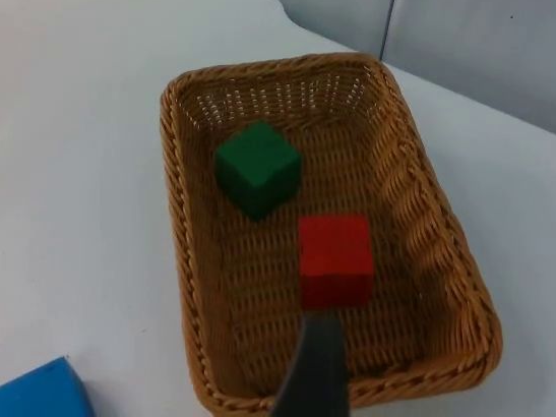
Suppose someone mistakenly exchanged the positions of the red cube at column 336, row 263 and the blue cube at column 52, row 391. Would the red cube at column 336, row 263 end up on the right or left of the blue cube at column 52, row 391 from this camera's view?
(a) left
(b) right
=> a
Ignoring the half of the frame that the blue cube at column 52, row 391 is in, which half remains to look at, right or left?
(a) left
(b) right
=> b
